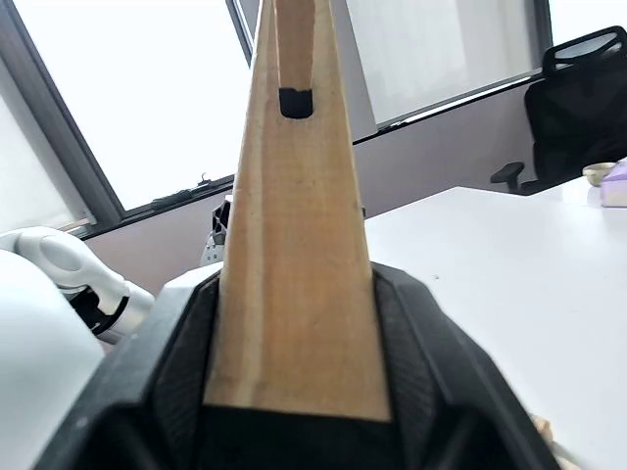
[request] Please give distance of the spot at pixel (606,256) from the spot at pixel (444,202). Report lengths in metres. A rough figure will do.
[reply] about 0.46 metres
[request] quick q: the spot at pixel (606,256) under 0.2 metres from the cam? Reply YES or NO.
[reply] NO
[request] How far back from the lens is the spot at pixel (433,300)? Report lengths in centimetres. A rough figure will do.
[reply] about 7 centimetres
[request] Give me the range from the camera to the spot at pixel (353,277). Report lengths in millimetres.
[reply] about 84 millimetres
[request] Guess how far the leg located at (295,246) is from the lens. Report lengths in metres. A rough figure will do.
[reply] about 0.09 metres
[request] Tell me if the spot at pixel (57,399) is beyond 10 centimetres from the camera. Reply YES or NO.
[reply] YES
